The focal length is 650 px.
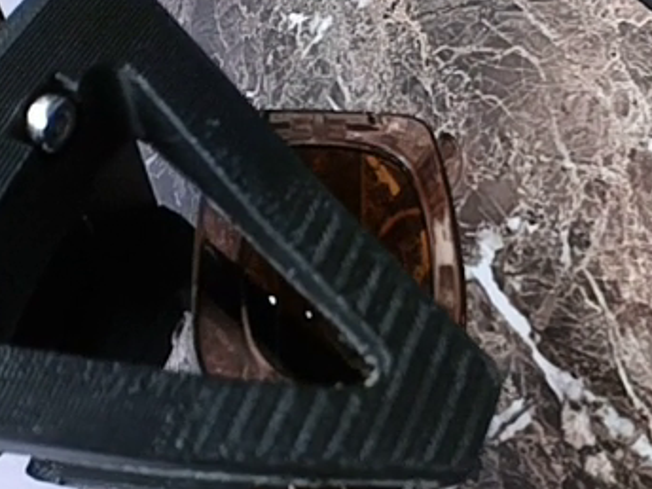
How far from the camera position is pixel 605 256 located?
0.566 ft

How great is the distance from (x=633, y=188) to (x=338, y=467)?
13.6cm

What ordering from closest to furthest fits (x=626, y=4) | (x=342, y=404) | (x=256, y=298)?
1. (x=342, y=404)
2. (x=256, y=298)
3. (x=626, y=4)

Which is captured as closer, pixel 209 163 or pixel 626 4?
pixel 209 163

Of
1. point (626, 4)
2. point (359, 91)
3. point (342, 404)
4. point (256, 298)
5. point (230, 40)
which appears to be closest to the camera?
point (342, 404)

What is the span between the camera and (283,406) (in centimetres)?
6.8

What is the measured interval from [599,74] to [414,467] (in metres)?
0.150

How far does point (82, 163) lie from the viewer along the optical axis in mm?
76

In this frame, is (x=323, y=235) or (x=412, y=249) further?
(x=412, y=249)

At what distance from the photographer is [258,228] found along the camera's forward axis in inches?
2.96

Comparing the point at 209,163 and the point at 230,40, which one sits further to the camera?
the point at 230,40

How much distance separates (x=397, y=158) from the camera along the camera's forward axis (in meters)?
0.121

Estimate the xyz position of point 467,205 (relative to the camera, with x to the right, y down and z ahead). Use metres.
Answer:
(0.048, -0.014, 0.220)

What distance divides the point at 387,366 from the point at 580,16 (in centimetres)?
15.7

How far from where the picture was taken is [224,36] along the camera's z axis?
1.311 feet

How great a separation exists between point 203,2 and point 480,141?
293 mm

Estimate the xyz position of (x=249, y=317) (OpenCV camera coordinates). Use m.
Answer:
(-0.012, 0.011, 0.101)

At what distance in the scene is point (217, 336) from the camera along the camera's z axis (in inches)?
3.96

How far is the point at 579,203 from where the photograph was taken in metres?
0.182

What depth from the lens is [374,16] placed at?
271 mm

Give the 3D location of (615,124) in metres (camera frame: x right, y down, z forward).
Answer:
(0.083, -0.036, 0.173)

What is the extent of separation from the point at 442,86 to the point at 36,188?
18.9 centimetres

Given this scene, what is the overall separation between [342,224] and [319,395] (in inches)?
0.80
